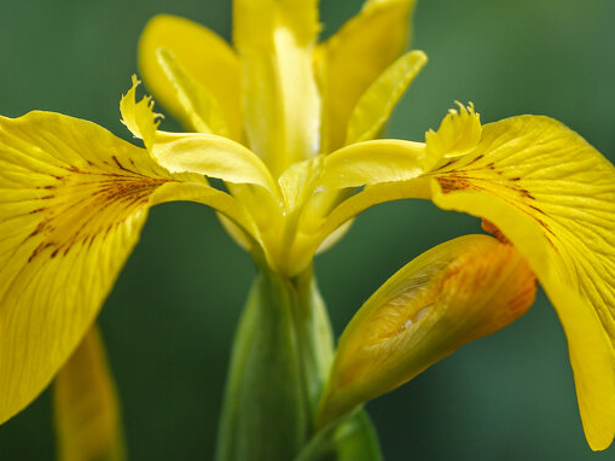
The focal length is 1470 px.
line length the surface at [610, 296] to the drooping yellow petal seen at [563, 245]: 0.3 in
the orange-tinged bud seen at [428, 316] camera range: 6.5 in
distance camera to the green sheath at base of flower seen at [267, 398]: 6.9 in
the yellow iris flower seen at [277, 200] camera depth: 6.9 in
